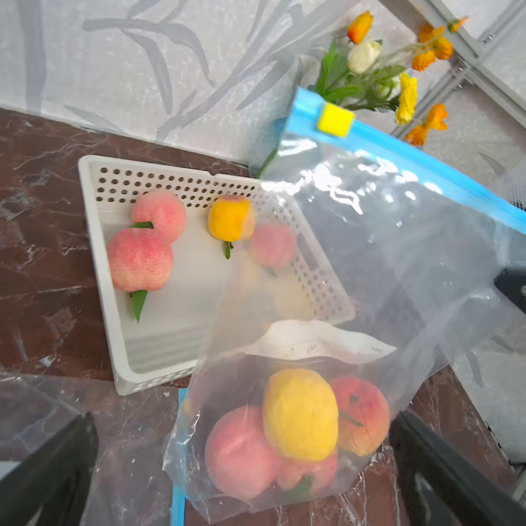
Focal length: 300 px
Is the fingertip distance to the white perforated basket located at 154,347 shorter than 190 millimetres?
no
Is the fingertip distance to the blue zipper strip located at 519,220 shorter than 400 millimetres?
yes
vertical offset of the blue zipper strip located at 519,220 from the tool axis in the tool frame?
21 millimetres up
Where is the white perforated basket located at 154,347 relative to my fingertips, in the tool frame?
106 millimetres left / 154 millimetres down / 205 millimetres forward
